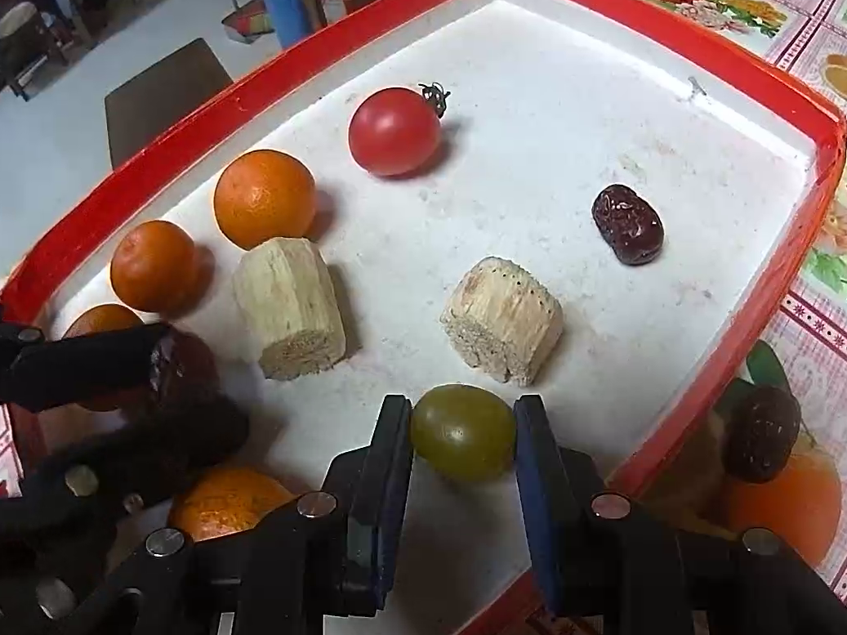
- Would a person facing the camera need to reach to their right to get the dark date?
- no
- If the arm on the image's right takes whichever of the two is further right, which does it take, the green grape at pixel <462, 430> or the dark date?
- the dark date
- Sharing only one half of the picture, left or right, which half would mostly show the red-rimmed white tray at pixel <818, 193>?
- right
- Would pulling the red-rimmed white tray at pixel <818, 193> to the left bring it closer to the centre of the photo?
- yes
